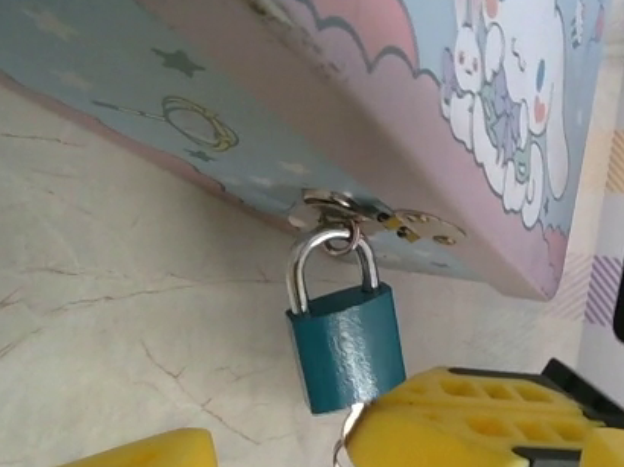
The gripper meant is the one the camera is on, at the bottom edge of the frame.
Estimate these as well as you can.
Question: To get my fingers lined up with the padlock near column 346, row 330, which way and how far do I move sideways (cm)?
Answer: 1.1 centimetres to the left

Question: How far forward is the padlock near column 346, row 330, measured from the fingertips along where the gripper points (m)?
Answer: 0.041 metres

